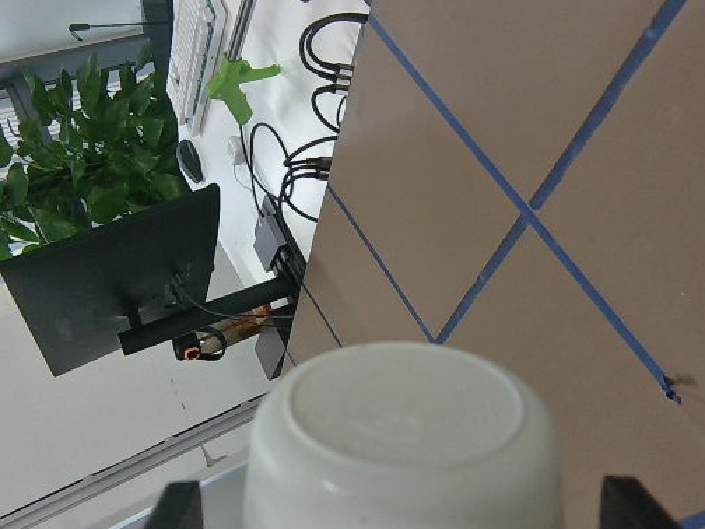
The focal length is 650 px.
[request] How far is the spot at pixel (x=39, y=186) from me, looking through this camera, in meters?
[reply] 2.706 m
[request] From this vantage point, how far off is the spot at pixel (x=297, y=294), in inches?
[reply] 46.3 in
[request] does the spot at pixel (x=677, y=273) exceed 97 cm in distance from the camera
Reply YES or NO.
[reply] NO
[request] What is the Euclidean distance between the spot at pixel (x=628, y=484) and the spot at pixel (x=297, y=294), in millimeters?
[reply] 1050 mm
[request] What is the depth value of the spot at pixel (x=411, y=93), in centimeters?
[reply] 56.6 cm
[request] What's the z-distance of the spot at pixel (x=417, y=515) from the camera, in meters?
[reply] 0.127 m
